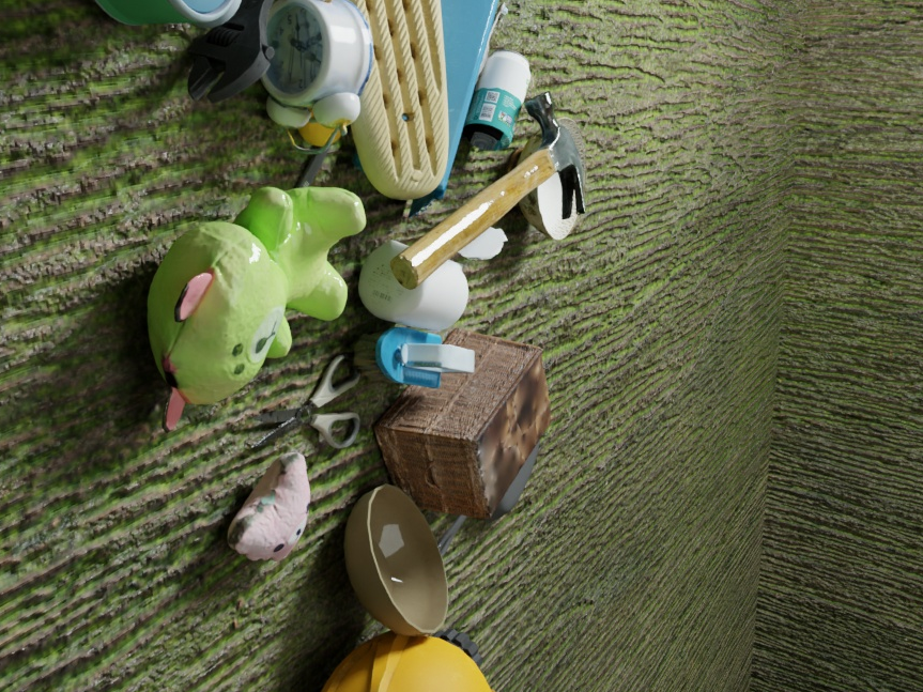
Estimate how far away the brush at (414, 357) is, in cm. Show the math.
Edge pixels: (355, 345), (474, 371)
Physical size across the line of sight ~ 12.0 cm
Apparent size = sqrt((474 - 355)**2 + (371 - 345)**2) = 122 px
Focal length ~ 980 px
Distance from the camera = focal length * physical size / apparent size = 980 * 12.0 / 122 = 96.4 cm
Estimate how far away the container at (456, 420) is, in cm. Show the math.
Edge pixels: (512, 341), (418, 506)
Physical size across the line of sight ~ 20.5 cm
Apparent size = sqrt((512 - 418)**2 + (506 - 341)**2) = 190 px
Distance from the camera = focal length * physical size / apparent size = 980 * 20.5 / 190 = 105.7 cm
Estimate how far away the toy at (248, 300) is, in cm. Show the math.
Edge pixels: (152, 355), (362, 201)
Physical size across the line of sight ~ 19.3 cm
Apparent size = sqrt((362 - 152)**2 + (355 - 201)**2) = 260 px
Distance from the camera = focal length * physical size / apparent size = 980 * 19.3 / 260 = 72.7 cm
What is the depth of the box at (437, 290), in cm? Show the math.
Edge pixels: (361, 267), (501, 250)
Physical size across the line of sight ~ 13.9 cm
Apparent size = sqrt((501 - 361)**2 + (267 - 250)**2) = 141 px
Distance from the camera = focal length * physical size / apparent size = 980 * 13.9 / 141 = 96.6 cm
